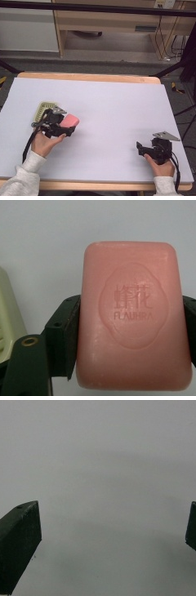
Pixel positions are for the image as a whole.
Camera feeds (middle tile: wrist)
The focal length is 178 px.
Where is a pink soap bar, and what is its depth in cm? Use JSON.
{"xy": [134, 313], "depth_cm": 8.1}
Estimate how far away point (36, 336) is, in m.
0.069
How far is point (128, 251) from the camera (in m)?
0.091
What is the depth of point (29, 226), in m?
0.222
